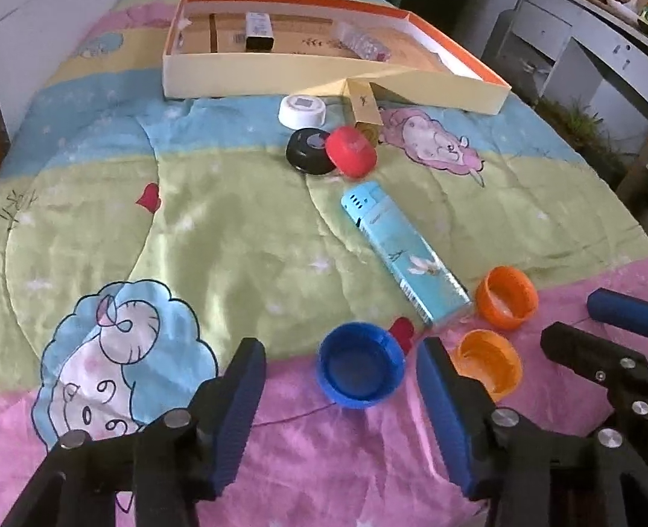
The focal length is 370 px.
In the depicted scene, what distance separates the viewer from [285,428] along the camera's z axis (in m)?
0.115

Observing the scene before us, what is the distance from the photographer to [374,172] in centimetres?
20.7

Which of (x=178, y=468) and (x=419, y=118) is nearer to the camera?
(x=178, y=468)

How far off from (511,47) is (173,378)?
1.754 meters

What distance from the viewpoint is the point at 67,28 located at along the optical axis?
9.80 inches

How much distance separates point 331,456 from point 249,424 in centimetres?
3.3

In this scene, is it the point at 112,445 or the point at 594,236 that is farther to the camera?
the point at 594,236

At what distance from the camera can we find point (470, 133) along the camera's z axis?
266 millimetres

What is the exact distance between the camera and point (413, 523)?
0.099 metres

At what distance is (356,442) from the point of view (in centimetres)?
11.5

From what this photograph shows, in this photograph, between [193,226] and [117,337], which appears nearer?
[117,337]

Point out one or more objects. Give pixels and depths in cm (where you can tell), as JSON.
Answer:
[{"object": "clear wrapped packet", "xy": [365, 43]}, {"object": "small white box", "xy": [260, 31], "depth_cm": 28.6}]

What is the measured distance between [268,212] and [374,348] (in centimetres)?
8.2

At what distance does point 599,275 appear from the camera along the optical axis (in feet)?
0.640

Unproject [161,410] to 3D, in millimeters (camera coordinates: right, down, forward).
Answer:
(-55, 49, 109)

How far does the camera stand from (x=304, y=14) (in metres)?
0.381

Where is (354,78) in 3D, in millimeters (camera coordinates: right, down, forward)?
(21, -134, 245)

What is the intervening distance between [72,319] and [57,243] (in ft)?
0.137
